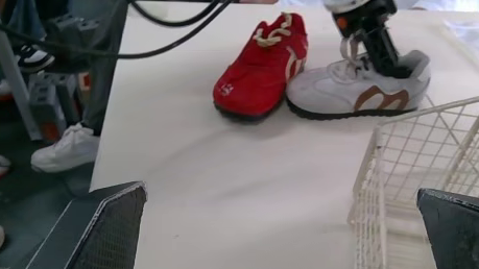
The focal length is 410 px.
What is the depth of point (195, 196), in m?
0.36
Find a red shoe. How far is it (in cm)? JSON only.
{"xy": [249, 90], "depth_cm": 42.8}
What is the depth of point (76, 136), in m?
1.28
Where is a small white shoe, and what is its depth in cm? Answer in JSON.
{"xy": [340, 90], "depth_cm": 43.0}
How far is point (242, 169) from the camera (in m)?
0.38
